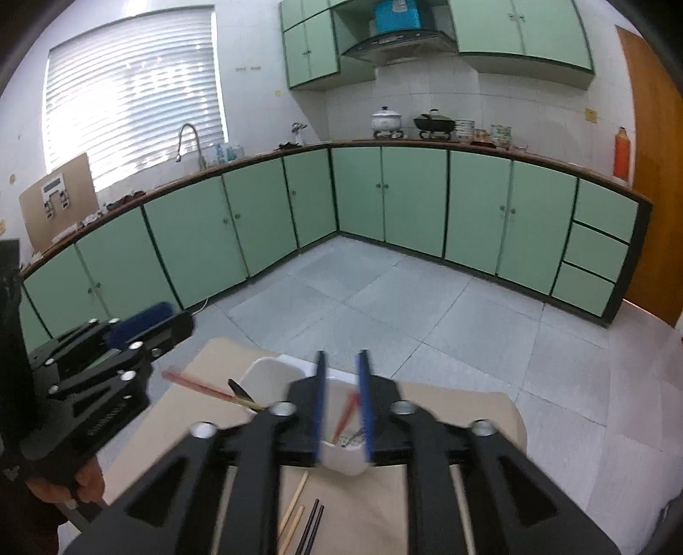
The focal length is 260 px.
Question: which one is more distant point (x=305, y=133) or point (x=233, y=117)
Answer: point (x=305, y=133)

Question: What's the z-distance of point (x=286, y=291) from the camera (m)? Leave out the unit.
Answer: 1.56

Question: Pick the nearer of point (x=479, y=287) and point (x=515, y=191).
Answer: point (x=515, y=191)

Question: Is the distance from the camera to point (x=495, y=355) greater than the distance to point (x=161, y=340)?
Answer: yes

